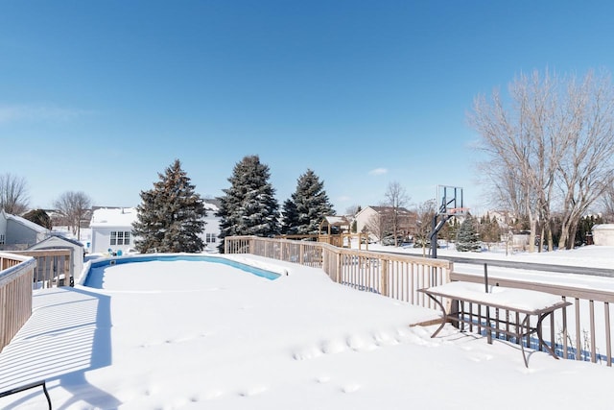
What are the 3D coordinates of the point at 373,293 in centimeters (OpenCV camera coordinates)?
(126, 167, 582)

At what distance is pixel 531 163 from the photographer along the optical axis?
66.0 feet

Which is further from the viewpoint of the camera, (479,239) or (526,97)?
(479,239)

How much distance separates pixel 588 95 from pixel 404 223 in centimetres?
1820

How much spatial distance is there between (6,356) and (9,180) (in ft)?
143

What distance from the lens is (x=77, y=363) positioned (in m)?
2.70

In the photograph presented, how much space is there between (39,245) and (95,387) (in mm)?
18422

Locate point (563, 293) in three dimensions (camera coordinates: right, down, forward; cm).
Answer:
(265, 91, 318)

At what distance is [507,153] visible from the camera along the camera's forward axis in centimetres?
2039

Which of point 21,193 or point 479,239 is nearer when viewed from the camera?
point 479,239

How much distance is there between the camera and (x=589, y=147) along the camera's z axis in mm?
19156

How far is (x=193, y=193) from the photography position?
858 inches

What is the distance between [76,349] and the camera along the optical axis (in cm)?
300

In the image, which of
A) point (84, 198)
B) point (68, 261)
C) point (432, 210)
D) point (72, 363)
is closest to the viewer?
point (72, 363)

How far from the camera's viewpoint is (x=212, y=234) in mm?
27844

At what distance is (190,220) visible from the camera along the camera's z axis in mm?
21375

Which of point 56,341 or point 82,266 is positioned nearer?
point 56,341

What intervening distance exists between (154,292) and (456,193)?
16239mm

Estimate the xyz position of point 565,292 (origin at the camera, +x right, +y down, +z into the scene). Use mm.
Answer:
(2653, 896, 3160)

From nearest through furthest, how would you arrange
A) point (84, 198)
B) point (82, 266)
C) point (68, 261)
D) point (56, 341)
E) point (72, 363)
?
1. point (72, 363)
2. point (56, 341)
3. point (68, 261)
4. point (82, 266)
5. point (84, 198)

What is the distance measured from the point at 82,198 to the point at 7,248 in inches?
1377

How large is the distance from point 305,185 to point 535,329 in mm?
20747

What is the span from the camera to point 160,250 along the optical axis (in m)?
20.4
